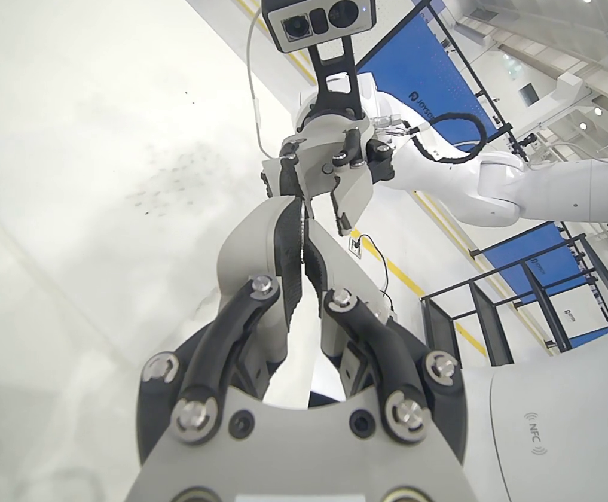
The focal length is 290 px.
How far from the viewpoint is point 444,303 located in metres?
2.817

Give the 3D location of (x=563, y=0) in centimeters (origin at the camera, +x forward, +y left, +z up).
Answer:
(426.8, -474.7, 453.6)

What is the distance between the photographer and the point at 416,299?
2.436 metres

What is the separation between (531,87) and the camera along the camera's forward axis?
5.107 m

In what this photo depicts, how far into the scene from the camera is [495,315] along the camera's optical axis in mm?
2239

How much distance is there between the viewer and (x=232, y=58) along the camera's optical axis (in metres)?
0.512

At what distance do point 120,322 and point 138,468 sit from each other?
10.2cm

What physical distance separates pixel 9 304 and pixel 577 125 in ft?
24.979

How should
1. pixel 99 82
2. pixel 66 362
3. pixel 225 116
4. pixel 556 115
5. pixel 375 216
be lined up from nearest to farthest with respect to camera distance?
pixel 66 362 → pixel 99 82 → pixel 225 116 → pixel 375 216 → pixel 556 115

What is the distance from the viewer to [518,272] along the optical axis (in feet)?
16.151

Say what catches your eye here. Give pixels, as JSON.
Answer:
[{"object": "thin metal key", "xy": [303, 232]}]

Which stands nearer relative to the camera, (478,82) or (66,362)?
(66,362)

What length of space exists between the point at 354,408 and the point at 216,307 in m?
0.248

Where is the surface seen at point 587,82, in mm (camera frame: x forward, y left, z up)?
(4332, -5007, 2933)

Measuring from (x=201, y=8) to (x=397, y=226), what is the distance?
2436 mm

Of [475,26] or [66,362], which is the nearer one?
[66,362]

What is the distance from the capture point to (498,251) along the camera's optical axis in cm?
449.8

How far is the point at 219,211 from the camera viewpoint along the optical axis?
0.339 m
